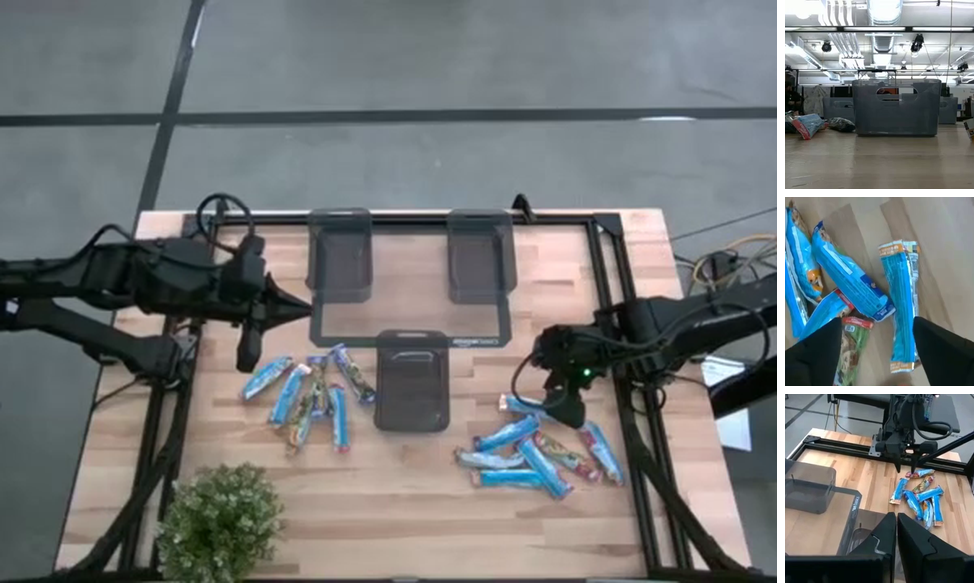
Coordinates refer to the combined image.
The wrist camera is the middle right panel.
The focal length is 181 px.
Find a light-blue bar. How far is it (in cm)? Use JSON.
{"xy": [901, 308], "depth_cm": 17.7}
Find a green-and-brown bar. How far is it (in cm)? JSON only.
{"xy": [853, 346], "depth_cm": 20.8}
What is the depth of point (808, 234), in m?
0.23
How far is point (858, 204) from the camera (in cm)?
20.6
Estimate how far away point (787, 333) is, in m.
0.26
